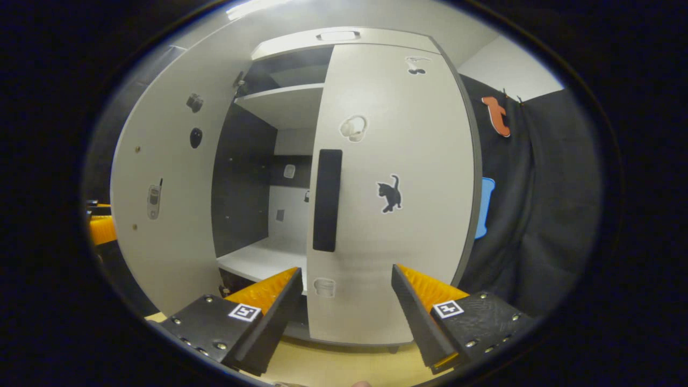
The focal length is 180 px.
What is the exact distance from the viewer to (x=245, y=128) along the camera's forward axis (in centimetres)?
36.3

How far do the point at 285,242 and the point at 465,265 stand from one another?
0.481 metres

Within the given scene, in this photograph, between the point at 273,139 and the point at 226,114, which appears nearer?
the point at 226,114

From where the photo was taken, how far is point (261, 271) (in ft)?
0.976

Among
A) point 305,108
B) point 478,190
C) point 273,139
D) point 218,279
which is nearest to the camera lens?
point 478,190

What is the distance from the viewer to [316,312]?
248mm

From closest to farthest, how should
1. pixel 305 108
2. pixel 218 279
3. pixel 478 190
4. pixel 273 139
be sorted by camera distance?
pixel 478 190, pixel 218 279, pixel 305 108, pixel 273 139

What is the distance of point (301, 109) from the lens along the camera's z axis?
0.389 meters

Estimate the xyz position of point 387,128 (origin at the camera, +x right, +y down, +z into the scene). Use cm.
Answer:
(6.2, -11.3, 22.1)

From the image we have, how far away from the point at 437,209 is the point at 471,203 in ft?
0.206

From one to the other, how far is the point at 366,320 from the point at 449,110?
439 mm

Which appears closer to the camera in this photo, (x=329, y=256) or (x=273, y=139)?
(x=329, y=256)

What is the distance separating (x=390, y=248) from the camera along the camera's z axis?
0.229m

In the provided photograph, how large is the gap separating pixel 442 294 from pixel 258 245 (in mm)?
479

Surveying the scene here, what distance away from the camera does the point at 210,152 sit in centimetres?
25.0

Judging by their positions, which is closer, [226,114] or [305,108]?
[226,114]

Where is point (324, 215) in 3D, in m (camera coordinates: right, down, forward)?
(-0.024, 0.024, 0.202)

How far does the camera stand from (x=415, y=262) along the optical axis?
225 millimetres

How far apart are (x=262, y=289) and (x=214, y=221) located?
0.297 m

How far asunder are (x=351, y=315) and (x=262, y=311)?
0.249 meters

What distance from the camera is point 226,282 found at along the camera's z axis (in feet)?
0.933

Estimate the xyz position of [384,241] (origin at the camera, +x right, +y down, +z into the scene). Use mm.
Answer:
(56, 69, 230)

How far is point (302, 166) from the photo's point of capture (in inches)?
20.88
